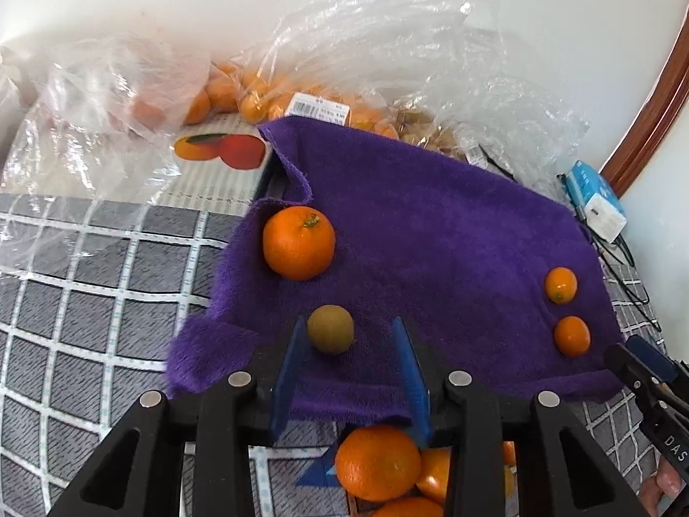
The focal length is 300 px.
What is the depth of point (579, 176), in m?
0.421
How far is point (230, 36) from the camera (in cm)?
27.2
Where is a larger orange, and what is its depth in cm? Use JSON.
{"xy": [377, 463], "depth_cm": 10.4}
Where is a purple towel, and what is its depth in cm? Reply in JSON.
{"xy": [442, 243], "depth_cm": 23.2}
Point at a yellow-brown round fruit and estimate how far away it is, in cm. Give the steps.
Pixel: (330, 325)
Endpoints: (330, 304), (330, 354)
Span in pixels = 354 - 304 = 50 px
Actual span ~ 2.5 cm
Depth = focal length * actual span / span in pixels = 300 * 2.5 / 50 = 15.0 cm
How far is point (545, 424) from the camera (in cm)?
5.4
